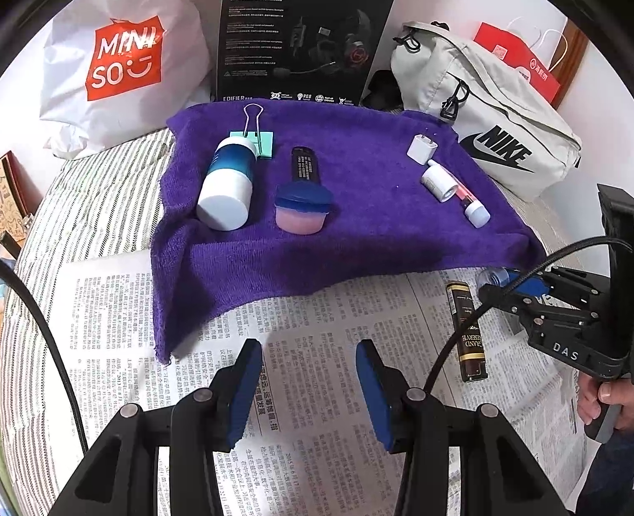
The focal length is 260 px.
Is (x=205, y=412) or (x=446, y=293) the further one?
(x=446, y=293)

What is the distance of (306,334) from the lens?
146 mm

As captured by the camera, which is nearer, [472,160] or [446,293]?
[446,293]

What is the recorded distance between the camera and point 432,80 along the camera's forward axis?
0.881ft

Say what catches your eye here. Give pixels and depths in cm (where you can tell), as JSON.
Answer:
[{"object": "purple towel", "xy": [355, 241], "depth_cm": 14.6}, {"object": "green binder clip", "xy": [253, 134]}, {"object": "black lighter", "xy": [305, 165], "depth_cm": 21.2}, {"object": "blue-white bottle", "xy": [227, 184], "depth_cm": 15.1}, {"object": "black headset box", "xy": [301, 44]}, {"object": "Miniso bag", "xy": [121, 65]}]

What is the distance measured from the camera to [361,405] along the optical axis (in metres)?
0.126

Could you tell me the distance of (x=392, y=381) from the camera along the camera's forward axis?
0.082m

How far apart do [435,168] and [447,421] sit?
238 millimetres

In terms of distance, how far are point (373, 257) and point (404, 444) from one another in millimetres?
113

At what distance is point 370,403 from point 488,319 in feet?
0.519

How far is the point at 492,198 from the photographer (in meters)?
0.246

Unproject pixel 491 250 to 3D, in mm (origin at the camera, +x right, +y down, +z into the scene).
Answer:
(154, -10, 188)

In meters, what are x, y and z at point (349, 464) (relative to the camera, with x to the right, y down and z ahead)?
(0.019, 0.109, 0.104)

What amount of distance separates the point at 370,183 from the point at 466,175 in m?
0.154

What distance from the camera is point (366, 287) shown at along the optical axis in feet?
0.567

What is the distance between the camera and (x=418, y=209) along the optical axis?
227 millimetres

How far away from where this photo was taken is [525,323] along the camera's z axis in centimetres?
13.4

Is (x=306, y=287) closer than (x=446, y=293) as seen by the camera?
Yes
